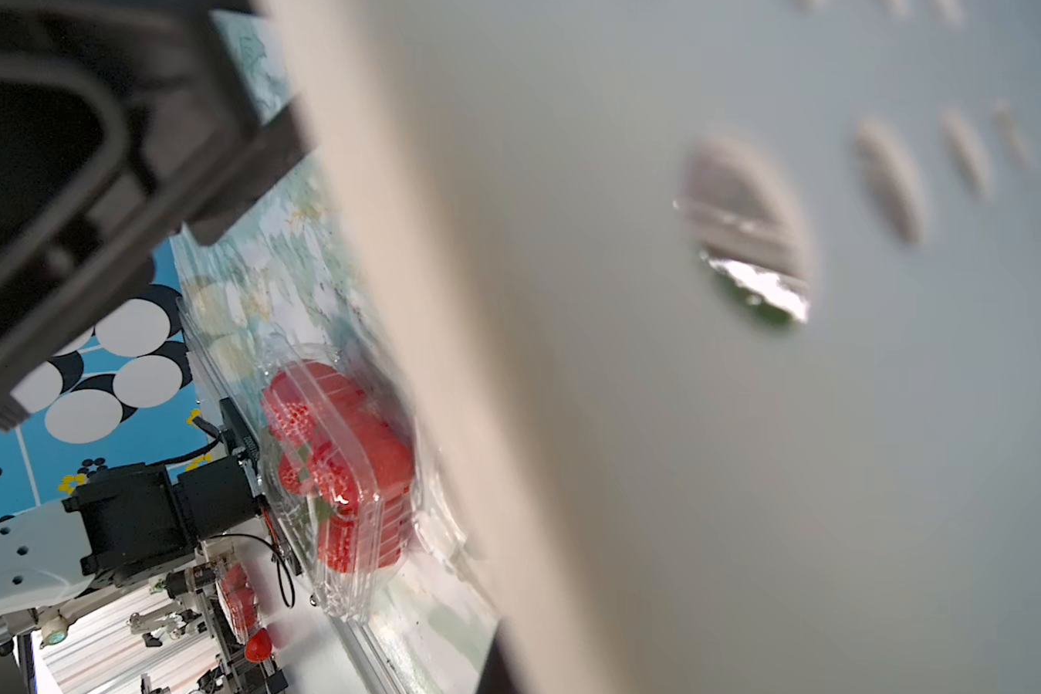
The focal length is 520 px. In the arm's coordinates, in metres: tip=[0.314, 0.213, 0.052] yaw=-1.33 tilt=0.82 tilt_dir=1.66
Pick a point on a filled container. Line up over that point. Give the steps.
Filled container: at (349, 475)
Spot straight below the gripper: (639, 533)
Error right in the picture ≈ -0.119 m
Error up in the picture ≈ -0.033 m (measured parallel to the ground, though from here the point appears above the landing spot)
Picture right, in the arm's axes = (cos(yaw), sin(yaw)) = (cos(-1.33), sin(-1.33)) = (0.238, -0.971)
Picture up, in the arm's axes = (-sin(yaw), cos(yaw)) = (0.971, 0.238)
Move = error right × picture right + error up × picture up = -0.119 × (0.238, -0.971) + (-0.033) × (0.971, 0.238) = (-0.060, 0.108) m
Goal = tip + move = (0.314, 0.213) + (-0.060, 0.108) = (0.254, 0.321) m
Length of the move = √((-0.060)² + 0.108²) = 0.124 m
Already lined up (within 0.02 m)? 0.124 ≥ 0.02, so no
